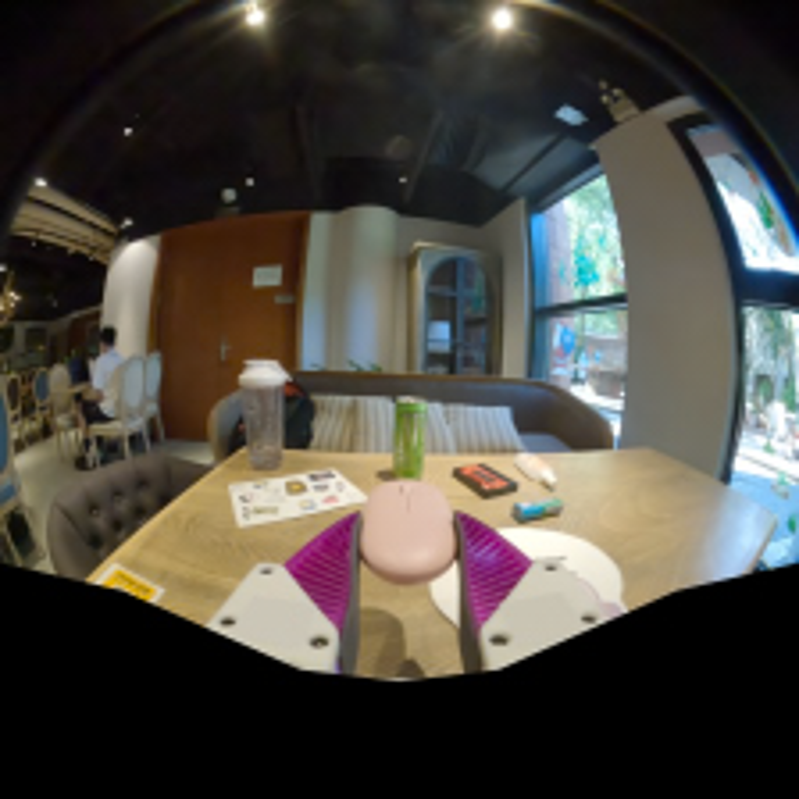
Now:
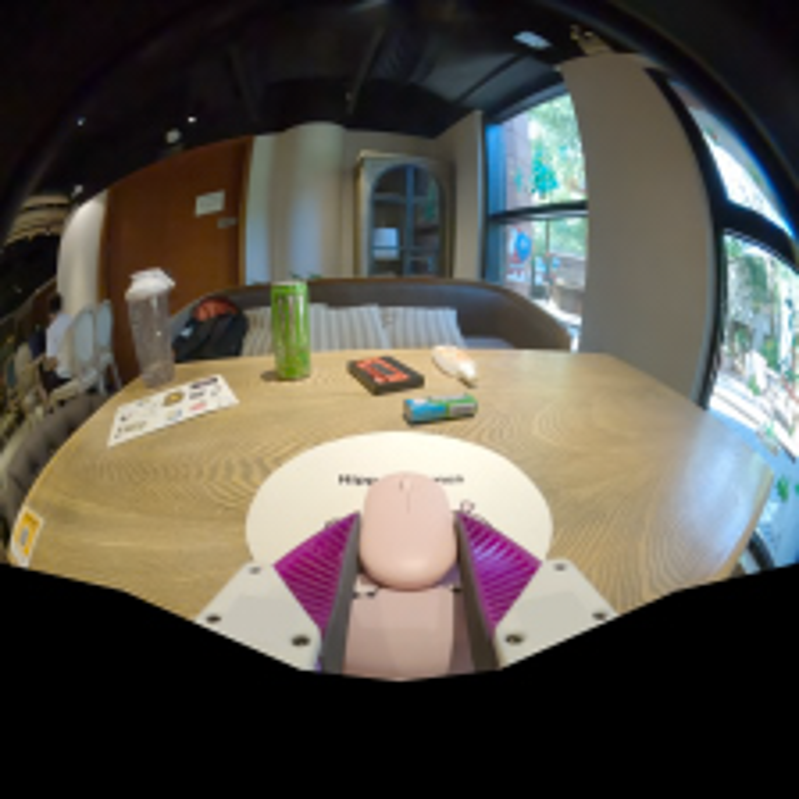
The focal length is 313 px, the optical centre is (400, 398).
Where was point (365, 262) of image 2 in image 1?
[420, 354]
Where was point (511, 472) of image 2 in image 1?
[593, 551]
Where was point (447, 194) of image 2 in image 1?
[495, 287]
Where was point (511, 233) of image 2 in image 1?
[556, 327]
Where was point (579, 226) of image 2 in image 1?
[619, 319]
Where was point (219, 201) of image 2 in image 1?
[276, 276]
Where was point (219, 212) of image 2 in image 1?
[276, 287]
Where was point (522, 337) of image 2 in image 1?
[572, 433]
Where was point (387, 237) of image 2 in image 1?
[440, 330]
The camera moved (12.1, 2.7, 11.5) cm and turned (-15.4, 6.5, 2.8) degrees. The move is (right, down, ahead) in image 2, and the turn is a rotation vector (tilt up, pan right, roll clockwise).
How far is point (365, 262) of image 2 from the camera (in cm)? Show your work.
In image 1: (420, 354)
Lens distortion: too large to triangulate
Depth by eye ≈ 238.1 cm
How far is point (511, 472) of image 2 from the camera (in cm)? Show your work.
In image 1: (593, 551)
Lens distortion: too large to triangulate
Depth by eye ≈ 26.2 cm
